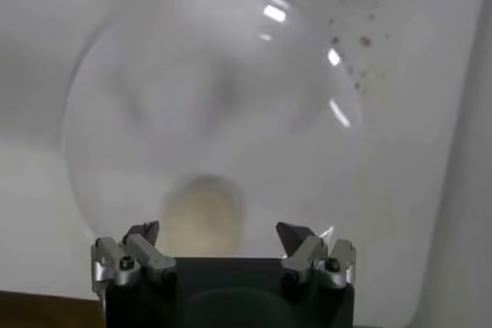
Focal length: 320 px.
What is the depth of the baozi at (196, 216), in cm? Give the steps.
Actual size ≈ 9.2 cm
Edge pixels: (160, 216), (244, 216)
Size in pixels = 244 - 160 = 84 px
Depth = focal length × actual size / size in pixels = 320 × 9.2 / 84 = 35.0 cm
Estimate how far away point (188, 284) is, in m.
0.14
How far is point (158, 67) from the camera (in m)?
0.32
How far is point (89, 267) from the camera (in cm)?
32.6
